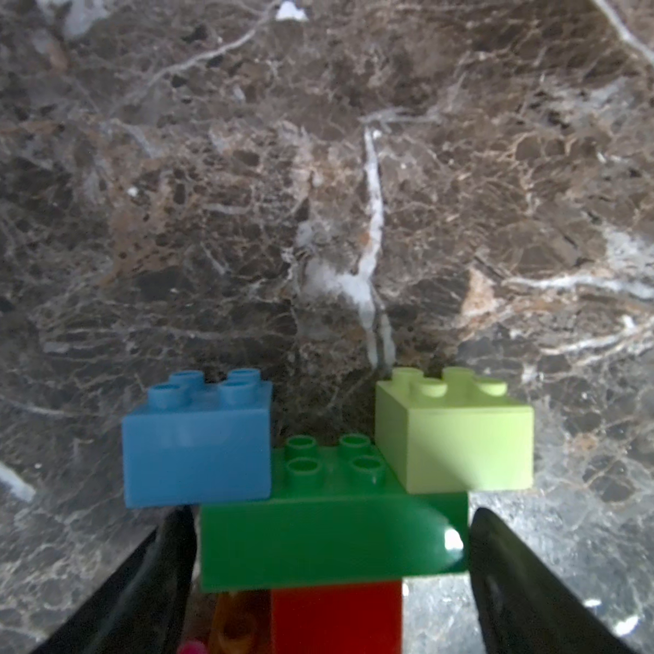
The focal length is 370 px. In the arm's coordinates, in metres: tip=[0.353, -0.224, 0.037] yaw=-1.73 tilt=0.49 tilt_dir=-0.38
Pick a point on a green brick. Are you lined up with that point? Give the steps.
Green brick: pixel (341, 527)
Where the gripper would land: (324, 524)
Offset right in the picture: about 0.002 m
Offset up in the picture: about 0.006 m
Picture right, in the arm's axes = (cos(yaw), sin(yaw)) = (cos(-1.73), sin(-1.73)) = (-0.159, -0.987)
Picture up, in the arm's axes = (-sin(yaw), cos(yaw)) = (0.987, -0.159)
Move = offset right * picture right + offset up * picture up = 0.002 * (-0.159, -0.987) + 0.006 * (0.987, -0.159) = (0.006, -0.003) m
Goal = tip + move = (0.353, -0.224) + (0.006, -0.003) = (0.359, -0.227) m
Length of the move = sqrt(0.006^2 + (-0.003)^2) = 0.007 m
Lined up (within 0.02 m)? 0.007 < 0.02, so yes
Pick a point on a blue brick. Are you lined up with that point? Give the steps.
Blue brick: pixel (197, 437)
Where the gripper would land: (324, 524)
Offset right in the picture: about -0.029 m
Offset up in the picture: about 0.026 m
Picture right, in the arm's axes = (cos(yaw), sin(yaw)) = (cos(-1.73), sin(-1.73)) = (-0.159, -0.987)
Picture up, in the arm's axes = (-sin(yaw), cos(yaw)) = (0.987, -0.159)
Move = offset right * picture right + offset up * picture up = -0.029 * (-0.159, -0.987) + 0.026 * (0.987, -0.159) = (0.030, 0.024) m
Goal = tip + move = (0.353, -0.224) + (0.030, 0.024) = (0.383, -0.200) m
Length of the move = sqrt(0.030^2 + 0.024^2) = 0.038 m
Lined up (within 0.02 m)? 0.038 >= 0.02, so no
